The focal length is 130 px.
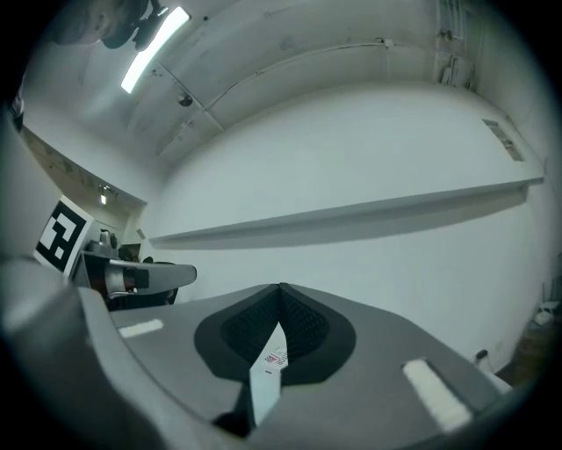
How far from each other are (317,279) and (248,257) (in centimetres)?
55.1

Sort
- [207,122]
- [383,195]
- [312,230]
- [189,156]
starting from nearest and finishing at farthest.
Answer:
[383,195]
[312,230]
[207,122]
[189,156]

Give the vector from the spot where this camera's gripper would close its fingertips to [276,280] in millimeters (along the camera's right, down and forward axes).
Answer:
(-32, 351, 749)

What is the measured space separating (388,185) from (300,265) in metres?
0.720

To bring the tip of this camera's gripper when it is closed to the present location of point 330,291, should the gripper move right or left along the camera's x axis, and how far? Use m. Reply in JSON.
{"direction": "right", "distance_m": 0.291}

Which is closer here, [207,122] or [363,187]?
[363,187]

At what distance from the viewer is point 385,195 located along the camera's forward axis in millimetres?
615

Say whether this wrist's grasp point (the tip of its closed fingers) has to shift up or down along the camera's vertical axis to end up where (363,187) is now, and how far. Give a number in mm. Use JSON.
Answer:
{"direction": "up", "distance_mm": 247}

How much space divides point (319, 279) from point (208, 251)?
1.089m

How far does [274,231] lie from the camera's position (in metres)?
1.011

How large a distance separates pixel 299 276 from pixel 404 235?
708 mm

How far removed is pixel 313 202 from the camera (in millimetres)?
784

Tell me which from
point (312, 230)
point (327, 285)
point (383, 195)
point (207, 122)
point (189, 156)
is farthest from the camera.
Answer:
point (189, 156)

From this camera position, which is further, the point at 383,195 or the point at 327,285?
the point at 327,285

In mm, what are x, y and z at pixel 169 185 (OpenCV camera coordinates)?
(-2195, -712, 2100)

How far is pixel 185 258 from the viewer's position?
1.364m

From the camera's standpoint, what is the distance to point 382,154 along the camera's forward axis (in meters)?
0.685

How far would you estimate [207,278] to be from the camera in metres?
1.111

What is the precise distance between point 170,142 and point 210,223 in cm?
218.0

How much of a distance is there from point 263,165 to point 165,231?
171.7cm

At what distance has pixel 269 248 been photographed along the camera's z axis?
0.977 metres

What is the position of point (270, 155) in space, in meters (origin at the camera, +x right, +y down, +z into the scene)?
(-0.096, -0.578, 1.085)

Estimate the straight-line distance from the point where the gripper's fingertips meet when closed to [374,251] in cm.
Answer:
80.6

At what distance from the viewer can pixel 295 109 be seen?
1.210 m

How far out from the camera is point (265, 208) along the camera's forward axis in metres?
0.919

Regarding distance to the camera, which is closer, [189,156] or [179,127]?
[179,127]

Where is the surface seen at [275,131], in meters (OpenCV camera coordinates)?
(-0.067, -0.910, 1.192)
